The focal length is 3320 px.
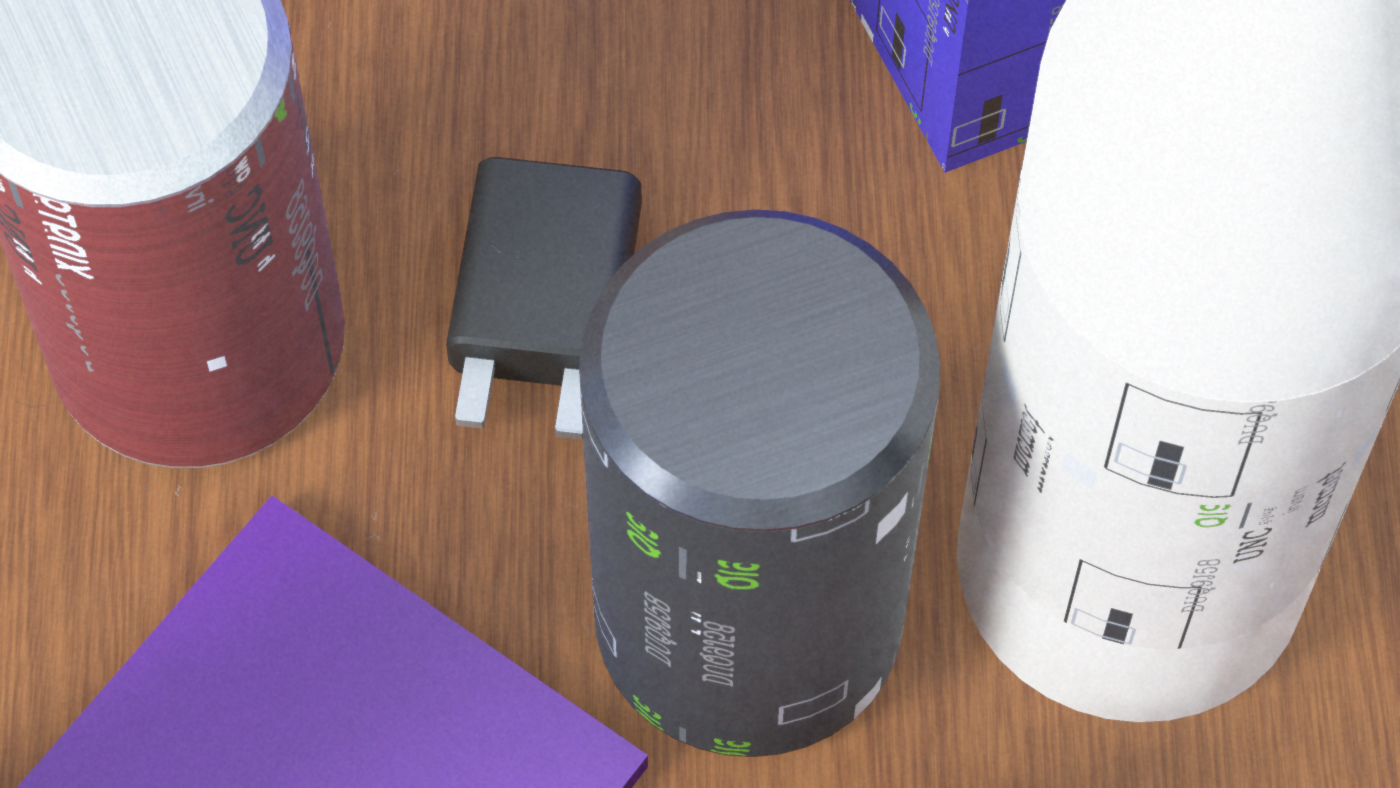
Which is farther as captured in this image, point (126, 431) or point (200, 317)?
point (126, 431)

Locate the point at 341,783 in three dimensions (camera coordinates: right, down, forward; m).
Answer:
(-0.074, 0.081, 0.687)

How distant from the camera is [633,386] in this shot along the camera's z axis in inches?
23.63

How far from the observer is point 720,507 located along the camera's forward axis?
59.1 centimetres

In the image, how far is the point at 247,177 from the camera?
2.083 ft

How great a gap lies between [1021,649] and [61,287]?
0.211 meters

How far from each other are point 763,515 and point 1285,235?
0.114 m

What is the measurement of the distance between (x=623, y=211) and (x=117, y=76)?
0.144 meters

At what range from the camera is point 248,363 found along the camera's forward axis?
2.265 ft

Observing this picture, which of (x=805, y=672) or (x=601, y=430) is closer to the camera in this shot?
(x=601, y=430)

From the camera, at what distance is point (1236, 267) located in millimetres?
533

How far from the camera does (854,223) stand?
0.757m

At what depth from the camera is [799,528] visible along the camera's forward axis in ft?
1.945

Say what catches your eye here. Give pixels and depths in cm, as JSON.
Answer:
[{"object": "plug", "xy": [536, 277], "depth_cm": 73.0}]

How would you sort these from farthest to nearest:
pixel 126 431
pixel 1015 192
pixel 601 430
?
pixel 1015 192 → pixel 126 431 → pixel 601 430

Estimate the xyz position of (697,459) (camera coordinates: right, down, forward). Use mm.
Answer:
(0, 12, 594)

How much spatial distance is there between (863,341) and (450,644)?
0.142 metres

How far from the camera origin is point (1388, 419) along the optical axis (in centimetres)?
73.4
